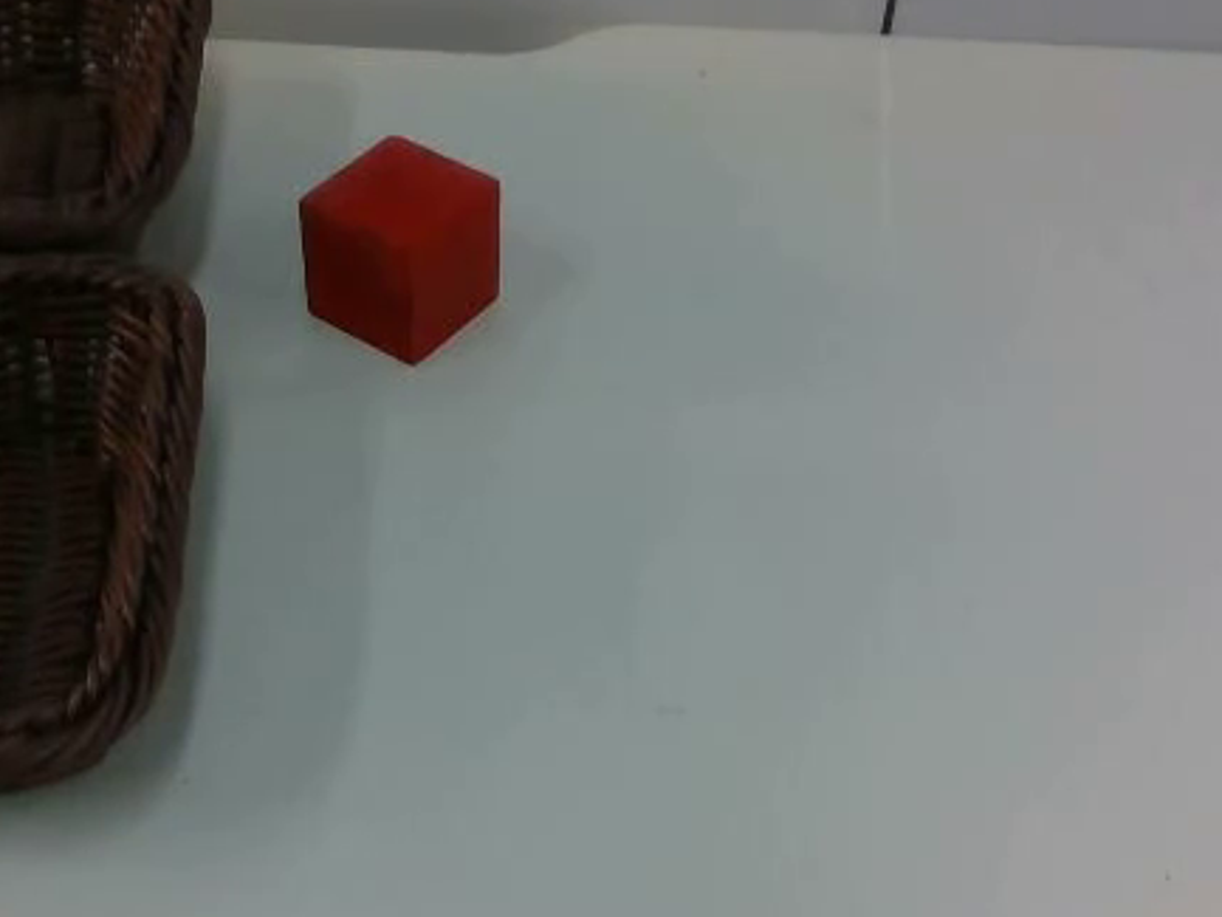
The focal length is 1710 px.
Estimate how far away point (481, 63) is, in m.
0.716
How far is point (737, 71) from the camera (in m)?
0.704
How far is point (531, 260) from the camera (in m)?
0.630
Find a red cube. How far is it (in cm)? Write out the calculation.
Pixel: (402, 249)
Edge pixels: (400, 136), (400, 359)
Size in pixels = 359 − 136 = 223 px
Physical size ≈ 7.6 cm
Distance from the camera = focal length × physical size ÷ size in pixels = 1710 × 7.6 ÷ 223 = 58.3 cm
